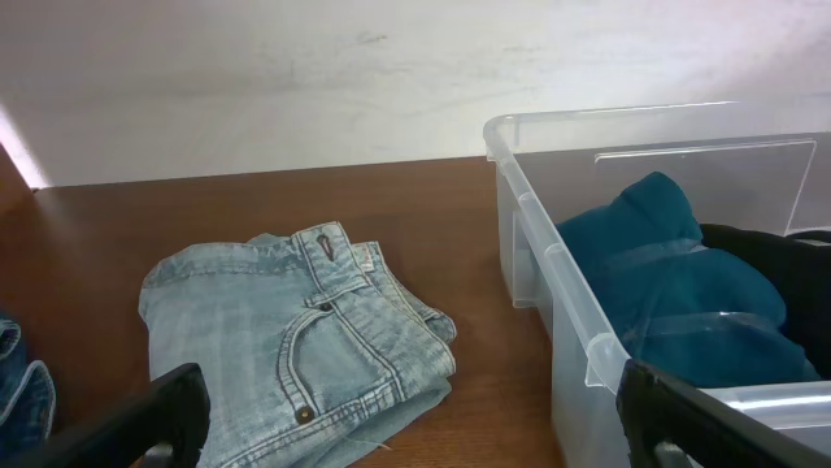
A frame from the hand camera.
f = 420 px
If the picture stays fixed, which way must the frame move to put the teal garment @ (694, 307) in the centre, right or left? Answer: Right
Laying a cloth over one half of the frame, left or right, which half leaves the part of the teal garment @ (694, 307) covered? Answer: Right
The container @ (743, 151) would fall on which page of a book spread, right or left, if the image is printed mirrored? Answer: Left
